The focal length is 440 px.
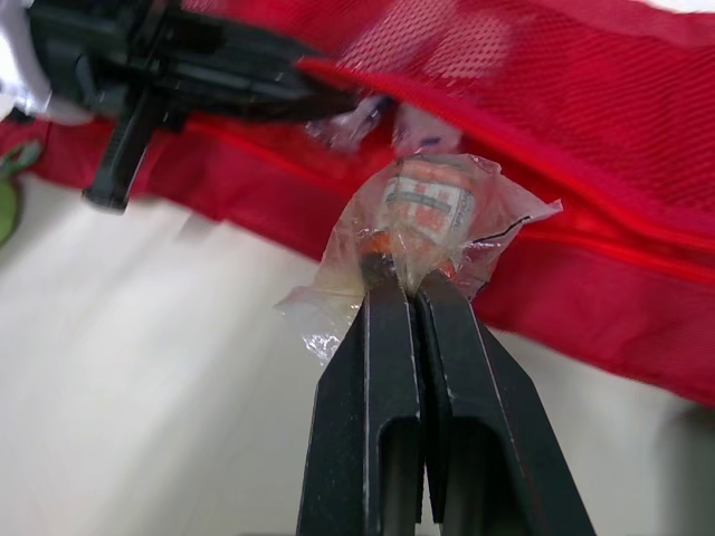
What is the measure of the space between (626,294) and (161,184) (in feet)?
0.62

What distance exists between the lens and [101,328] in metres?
0.18

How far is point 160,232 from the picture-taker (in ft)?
0.68

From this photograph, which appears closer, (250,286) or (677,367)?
(677,367)

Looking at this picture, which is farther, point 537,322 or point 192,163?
point 192,163

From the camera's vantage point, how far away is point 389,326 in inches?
2.75

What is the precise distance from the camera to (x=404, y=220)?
104 mm

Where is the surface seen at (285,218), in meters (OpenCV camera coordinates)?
(-0.031, -0.022, 0.185)

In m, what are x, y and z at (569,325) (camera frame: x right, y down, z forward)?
(0.066, 0.018, 0.137)

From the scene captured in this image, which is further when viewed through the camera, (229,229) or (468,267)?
(229,229)

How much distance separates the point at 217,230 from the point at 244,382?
7.5cm

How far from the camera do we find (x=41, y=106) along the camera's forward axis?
0.15 m

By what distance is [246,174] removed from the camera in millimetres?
191

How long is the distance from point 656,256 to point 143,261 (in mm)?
201

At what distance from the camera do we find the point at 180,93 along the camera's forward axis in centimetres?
15.8

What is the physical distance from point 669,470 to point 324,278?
112 millimetres

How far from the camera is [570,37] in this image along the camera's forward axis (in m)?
0.18
